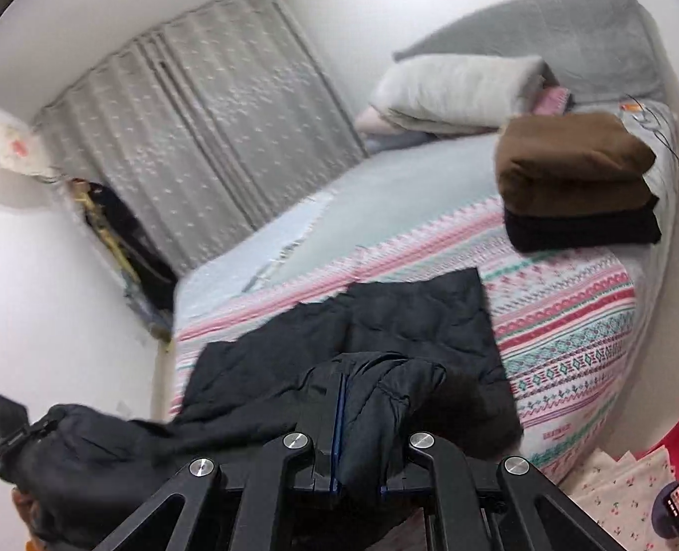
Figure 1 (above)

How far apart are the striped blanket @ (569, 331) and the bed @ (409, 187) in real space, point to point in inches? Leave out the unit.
33.4
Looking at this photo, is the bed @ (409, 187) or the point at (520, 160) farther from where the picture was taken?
bed @ (409, 187)
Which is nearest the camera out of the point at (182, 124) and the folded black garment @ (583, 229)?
folded black garment @ (583, 229)
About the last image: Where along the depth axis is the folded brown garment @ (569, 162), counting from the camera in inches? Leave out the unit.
13.2
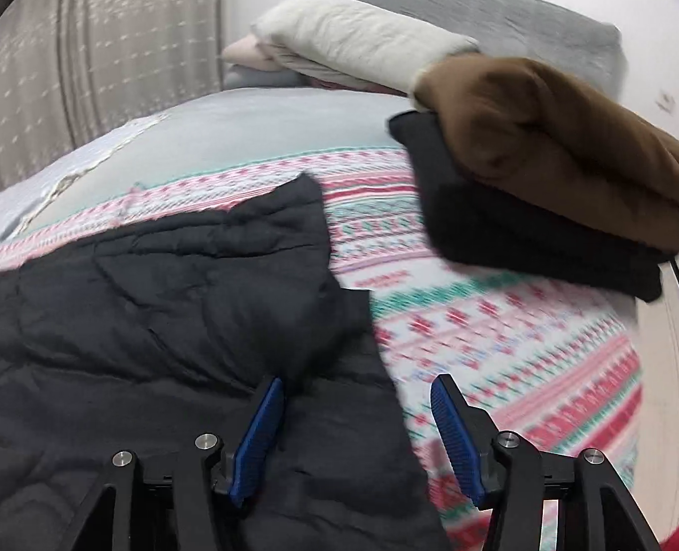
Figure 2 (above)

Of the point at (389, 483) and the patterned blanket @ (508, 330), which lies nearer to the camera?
point at (389, 483)
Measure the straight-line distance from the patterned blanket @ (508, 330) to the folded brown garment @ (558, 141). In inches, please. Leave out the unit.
5.5
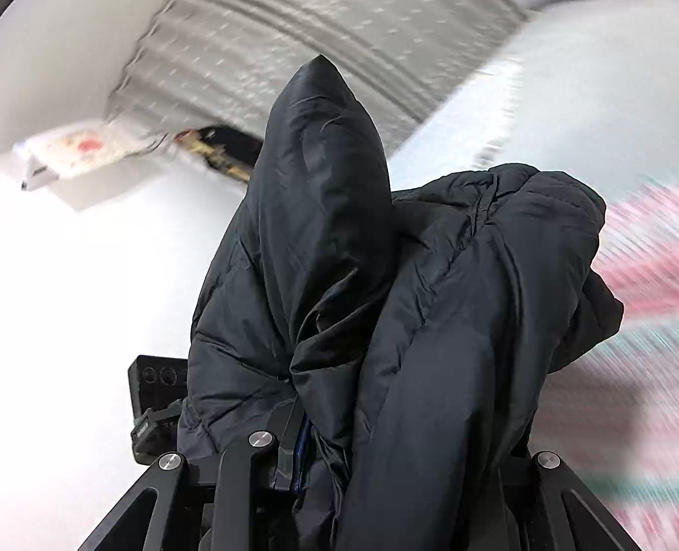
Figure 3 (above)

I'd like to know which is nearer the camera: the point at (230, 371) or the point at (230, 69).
point at (230, 371)
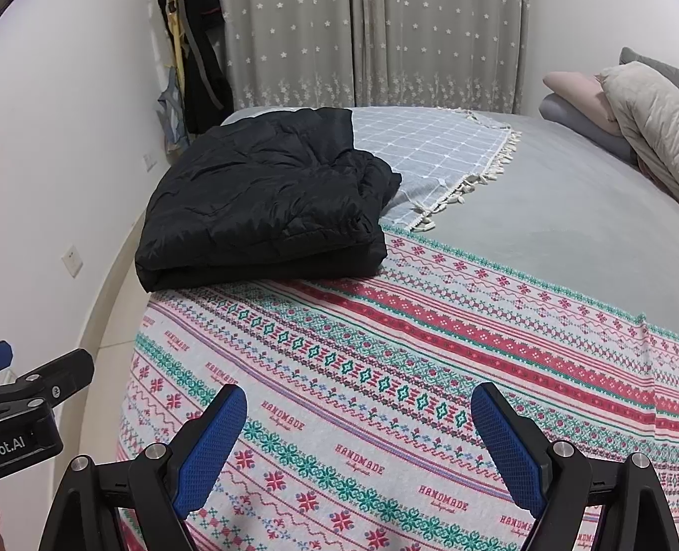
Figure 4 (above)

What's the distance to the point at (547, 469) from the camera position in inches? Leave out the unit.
2.2
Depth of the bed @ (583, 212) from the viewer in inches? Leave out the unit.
18.0
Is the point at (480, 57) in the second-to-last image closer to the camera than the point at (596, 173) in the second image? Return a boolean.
False
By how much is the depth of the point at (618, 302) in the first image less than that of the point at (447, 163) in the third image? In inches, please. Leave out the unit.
16.8
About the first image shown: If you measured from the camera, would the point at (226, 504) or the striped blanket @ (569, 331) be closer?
point at (226, 504)
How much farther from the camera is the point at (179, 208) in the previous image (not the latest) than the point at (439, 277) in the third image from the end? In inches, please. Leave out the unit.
57.5
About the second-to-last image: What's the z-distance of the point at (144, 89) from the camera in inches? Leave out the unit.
66.5
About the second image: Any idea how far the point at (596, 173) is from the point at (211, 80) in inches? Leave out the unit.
107.8
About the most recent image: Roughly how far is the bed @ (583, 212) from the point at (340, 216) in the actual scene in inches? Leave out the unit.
20.3
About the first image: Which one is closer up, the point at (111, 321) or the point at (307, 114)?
point at (111, 321)
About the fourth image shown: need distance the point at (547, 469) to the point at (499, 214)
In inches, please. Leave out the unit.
18.0
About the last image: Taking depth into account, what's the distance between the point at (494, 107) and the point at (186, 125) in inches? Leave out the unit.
85.1
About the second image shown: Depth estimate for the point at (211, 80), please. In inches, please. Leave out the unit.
79.9
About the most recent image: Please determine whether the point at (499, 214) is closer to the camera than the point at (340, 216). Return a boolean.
False
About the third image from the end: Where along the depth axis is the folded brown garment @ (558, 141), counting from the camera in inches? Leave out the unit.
6.1
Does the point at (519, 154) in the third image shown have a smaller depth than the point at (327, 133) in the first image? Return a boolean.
True
